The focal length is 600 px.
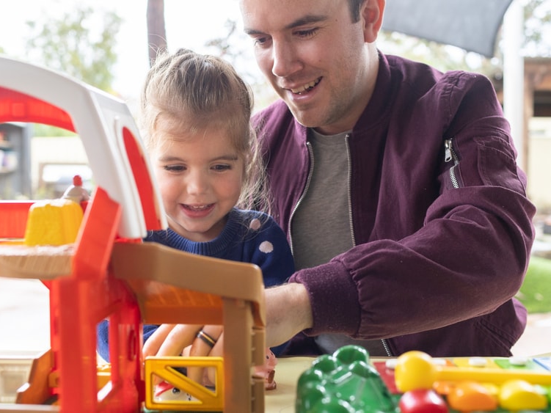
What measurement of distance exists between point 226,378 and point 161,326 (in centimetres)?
34

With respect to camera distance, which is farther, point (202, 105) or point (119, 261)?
point (202, 105)

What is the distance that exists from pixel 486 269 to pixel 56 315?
0.62 meters

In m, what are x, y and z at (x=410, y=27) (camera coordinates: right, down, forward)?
(0.70, -0.92, 3.10)

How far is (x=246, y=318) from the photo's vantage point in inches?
23.3

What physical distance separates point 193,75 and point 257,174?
0.39m

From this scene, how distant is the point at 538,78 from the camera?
5485 millimetres

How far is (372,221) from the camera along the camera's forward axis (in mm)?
1399

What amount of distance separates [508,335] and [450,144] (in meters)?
0.45

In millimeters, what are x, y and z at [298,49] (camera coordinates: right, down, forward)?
(51, -341, 1308)

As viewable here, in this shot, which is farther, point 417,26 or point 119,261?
point 417,26

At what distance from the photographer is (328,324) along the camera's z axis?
80 centimetres

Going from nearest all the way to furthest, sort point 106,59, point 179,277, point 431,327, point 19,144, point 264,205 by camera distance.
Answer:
point 179,277 < point 431,327 < point 264,205 < point 106,59 < point 19,144

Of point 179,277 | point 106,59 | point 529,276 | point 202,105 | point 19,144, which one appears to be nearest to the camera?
point 179,277

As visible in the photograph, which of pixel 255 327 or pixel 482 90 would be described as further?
pixel 482 90

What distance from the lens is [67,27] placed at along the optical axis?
7085 millimetres

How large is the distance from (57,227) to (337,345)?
3.15 feet

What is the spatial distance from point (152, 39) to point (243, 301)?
1.47 meters

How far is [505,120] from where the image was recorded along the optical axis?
125cm

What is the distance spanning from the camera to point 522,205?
105 cm

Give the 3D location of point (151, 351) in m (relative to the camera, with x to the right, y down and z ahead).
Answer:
(-0.19, 0.22, 0.92)

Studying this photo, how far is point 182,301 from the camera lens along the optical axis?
65cm

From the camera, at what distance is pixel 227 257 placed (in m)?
1.24
